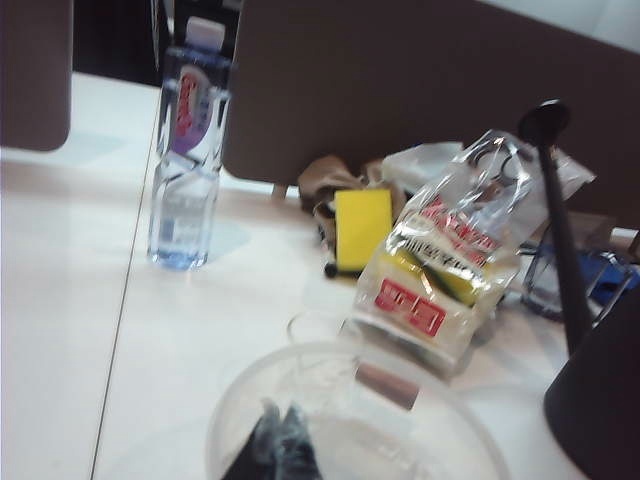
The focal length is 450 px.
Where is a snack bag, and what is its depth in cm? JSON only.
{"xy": [434, 280], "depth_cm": 42.8}
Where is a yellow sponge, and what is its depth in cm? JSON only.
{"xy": [363, 210], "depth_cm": 55.1}
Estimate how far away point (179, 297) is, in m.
0.429
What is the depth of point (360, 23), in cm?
61.3
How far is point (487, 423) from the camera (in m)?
0.371
